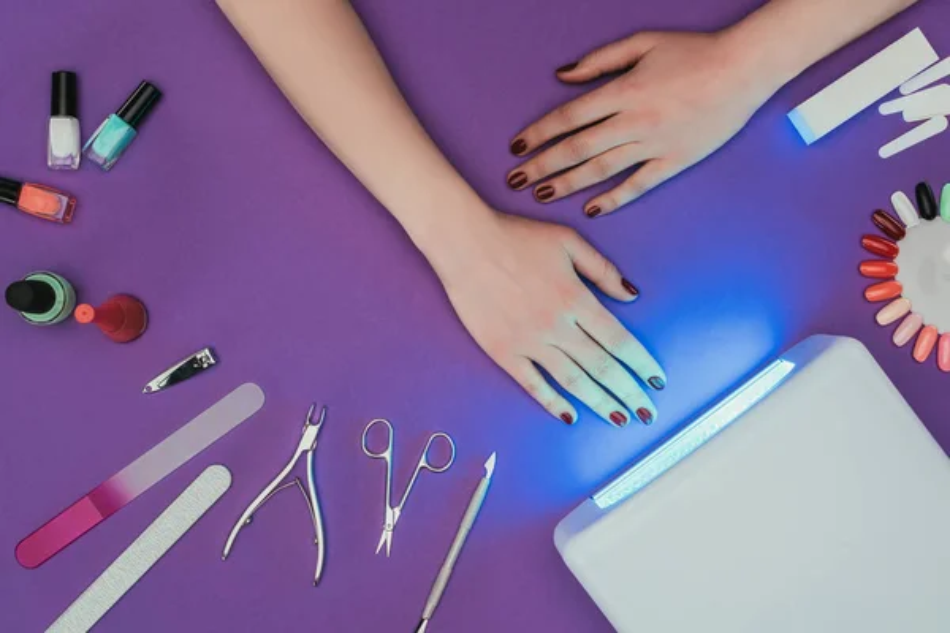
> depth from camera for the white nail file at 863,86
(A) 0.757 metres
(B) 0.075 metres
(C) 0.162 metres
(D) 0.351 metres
A
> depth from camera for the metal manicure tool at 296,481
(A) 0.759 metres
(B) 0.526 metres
A
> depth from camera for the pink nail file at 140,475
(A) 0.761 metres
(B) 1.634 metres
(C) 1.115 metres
A
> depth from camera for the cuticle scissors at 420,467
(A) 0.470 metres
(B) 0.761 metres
B
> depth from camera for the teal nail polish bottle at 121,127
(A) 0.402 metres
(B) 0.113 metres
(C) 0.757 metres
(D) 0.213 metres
C
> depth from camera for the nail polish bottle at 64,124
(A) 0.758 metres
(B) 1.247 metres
A
